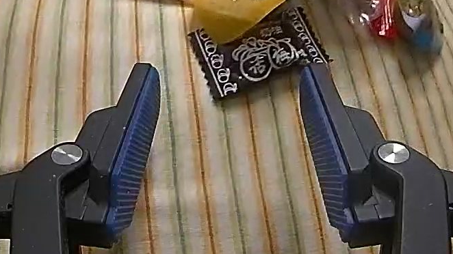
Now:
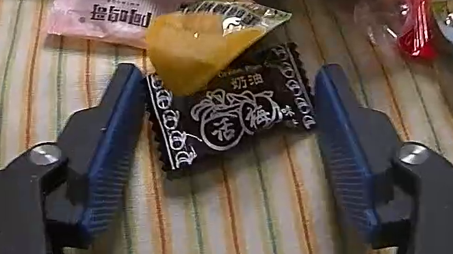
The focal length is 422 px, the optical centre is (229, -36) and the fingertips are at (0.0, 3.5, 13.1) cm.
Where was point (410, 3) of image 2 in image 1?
out of view
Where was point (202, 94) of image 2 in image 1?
[239, 41]
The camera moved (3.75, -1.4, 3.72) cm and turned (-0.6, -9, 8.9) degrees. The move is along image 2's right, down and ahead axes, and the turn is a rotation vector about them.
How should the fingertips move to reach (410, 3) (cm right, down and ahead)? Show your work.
In image 1: out of view, so can't triangulate
Estimated depth ≈ 13.7 cm
Right of the camera ≈ 6.3 cm
Down from the camera ≈ 1.4 cm
Offset = (right, down, depth) - fingertips = (6.3, 1.4, 13.7) - (0.0, 3.5, 13.1) = (6.3, -2.1, 0.6) cm
Would the fingertips close on that exact spot? no
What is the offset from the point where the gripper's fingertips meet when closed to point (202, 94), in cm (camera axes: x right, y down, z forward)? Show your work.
In image 1: (239, 41)
Lens distortion: small
Corrected for the turn = (239, 41) rotated by (0.6, 9, -8.9) degrees = (318, 30)
Disparity in x = 318 - 202 = 116 px
Pixels from centre = 318 - 229 = 89 px
Depth = (focal length * move right - pixels from centre * move ahead) / disparity = (422 * 3.75 - 89 * 3.72) / 116 = (1582.5 - 331.08) / 116 = 1251.42 / 116 = 10.8 cm
Right of the camera ≈ -0.7 cm
Down from the camera ≈ 3.5 cm
Offset = (right, down, depth) - fingertips = (-0.7, 3.5, 10.8) - (0.0, 3.5, 13.1) = (-0.7, 0.0, -2.3) cm
Would the fingertips close on that exact spot? yes
